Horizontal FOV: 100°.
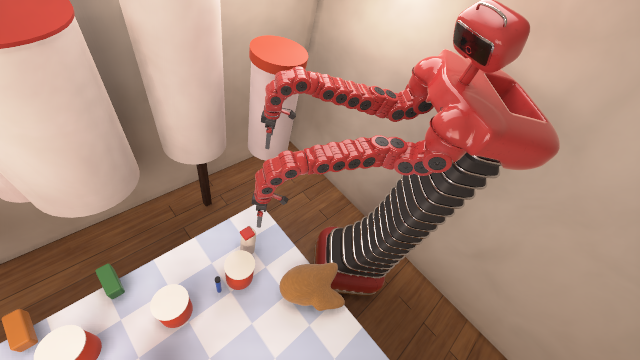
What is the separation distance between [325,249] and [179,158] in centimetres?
113.2

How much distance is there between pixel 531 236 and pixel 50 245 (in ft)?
9.78

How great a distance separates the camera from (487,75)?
40.71 inches

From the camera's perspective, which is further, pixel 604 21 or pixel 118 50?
pixel 118 50

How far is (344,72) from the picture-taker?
2.00m

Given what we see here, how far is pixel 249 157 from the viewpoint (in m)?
2.64

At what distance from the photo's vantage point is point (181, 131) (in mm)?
1362

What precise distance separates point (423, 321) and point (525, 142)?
5.667ft

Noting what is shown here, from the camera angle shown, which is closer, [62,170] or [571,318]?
[62,170]

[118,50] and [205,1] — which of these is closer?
[205,1]

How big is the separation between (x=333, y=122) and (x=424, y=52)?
94.2 cm

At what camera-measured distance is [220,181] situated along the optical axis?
239.6cm

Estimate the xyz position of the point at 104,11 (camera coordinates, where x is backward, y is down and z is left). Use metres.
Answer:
(-1.175, -0.733, 0.937)

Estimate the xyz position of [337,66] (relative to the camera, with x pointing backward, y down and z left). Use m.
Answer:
(-2.019, -0.848, -0.131)

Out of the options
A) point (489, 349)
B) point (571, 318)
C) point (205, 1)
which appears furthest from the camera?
point (489, 349)

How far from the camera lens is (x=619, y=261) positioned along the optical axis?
127.9cm

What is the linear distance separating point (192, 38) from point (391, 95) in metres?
0.82

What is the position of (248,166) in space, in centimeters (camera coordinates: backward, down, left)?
(-257.3, -12.8, 68.1)

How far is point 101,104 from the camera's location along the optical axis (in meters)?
1.03

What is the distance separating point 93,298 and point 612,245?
2.28 m

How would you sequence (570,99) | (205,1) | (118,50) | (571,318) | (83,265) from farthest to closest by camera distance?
(83,265)
(571,318)
(118,50)
(570,99)
(205,1)

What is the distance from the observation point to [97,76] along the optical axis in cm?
100.8

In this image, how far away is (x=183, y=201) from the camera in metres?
2.19
